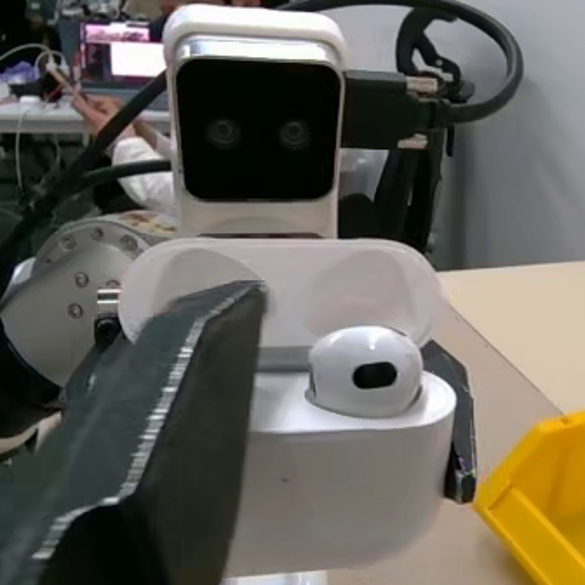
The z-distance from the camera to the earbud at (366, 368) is 111 millimeters.
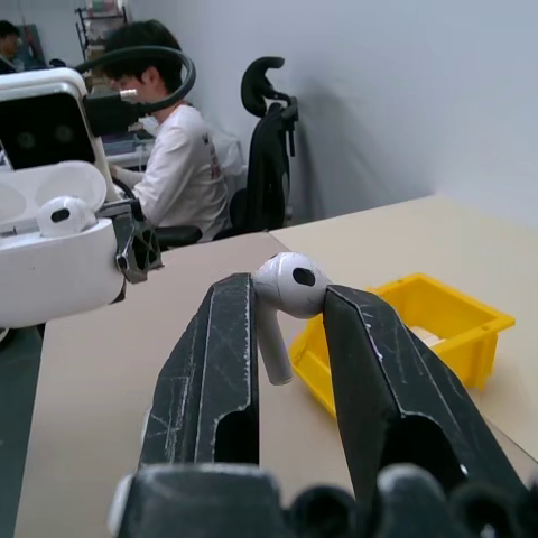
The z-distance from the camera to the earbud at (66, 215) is 169 millimeters.
